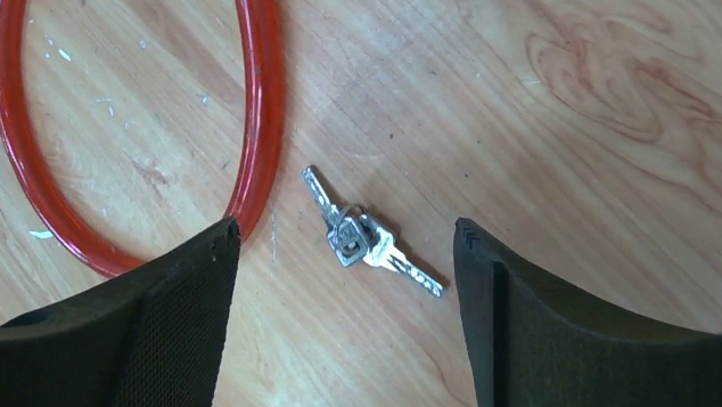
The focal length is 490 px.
the key near (384, 257) horizontal side vs hand	Right.
end effector approach distance the key near (384, 257)	1 centimeter.
